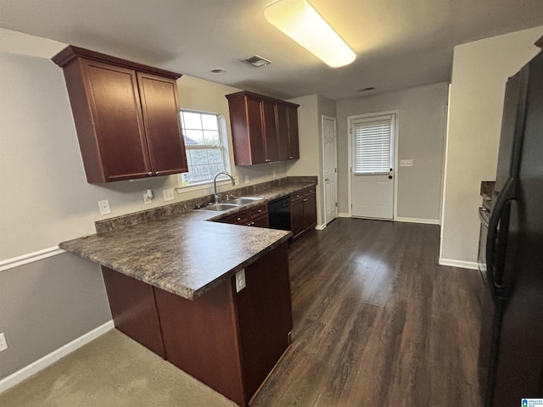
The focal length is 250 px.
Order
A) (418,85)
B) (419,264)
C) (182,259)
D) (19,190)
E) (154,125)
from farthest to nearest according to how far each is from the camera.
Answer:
(418,85)
(419,264)
(154,125)
(19,190)
(182,259)

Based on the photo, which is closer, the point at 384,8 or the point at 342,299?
the point at 384,8

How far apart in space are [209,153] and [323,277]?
7.13ft

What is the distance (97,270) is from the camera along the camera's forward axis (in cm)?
213

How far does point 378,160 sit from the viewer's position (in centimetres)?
490

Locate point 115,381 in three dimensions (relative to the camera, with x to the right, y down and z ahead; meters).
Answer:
(-1.07, 1.23, 1.70)

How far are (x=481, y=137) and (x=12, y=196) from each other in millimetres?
4129

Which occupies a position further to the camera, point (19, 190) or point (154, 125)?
point (154, 125)

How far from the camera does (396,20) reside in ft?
6.43

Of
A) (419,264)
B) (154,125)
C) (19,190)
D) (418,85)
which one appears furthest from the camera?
(418,85)

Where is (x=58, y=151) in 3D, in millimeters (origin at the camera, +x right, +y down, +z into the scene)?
(-1640, -403, 1903)

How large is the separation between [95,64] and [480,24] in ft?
10.3

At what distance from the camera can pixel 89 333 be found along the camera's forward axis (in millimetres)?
2096

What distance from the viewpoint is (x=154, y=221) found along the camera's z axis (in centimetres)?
242

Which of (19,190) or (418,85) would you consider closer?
(19,190)

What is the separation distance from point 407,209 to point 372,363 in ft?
12.4

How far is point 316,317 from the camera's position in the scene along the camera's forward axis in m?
2.19

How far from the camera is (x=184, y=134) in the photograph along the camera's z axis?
298 cm

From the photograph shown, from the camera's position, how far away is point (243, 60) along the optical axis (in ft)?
8.39

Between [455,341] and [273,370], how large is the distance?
1.35 meters

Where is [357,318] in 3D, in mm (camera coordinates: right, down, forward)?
(748, 999, 2143)

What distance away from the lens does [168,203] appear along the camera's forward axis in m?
2.72

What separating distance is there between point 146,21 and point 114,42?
18.9 inches
